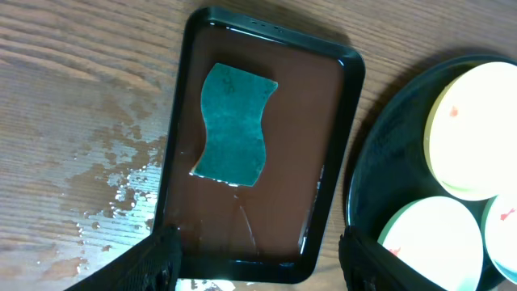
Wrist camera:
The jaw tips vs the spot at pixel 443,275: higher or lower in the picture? higher
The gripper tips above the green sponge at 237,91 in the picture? no
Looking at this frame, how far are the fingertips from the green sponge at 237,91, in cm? 18.9
